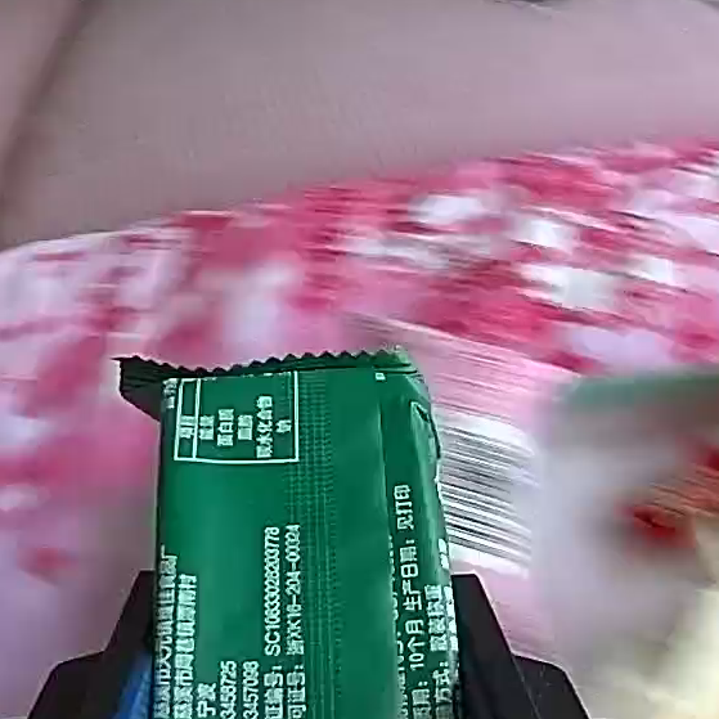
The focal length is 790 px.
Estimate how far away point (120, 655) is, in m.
0.096
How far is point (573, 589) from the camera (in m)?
0.218
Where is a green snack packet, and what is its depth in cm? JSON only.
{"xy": [309, 700], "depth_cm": 9.4}
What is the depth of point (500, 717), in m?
0.083
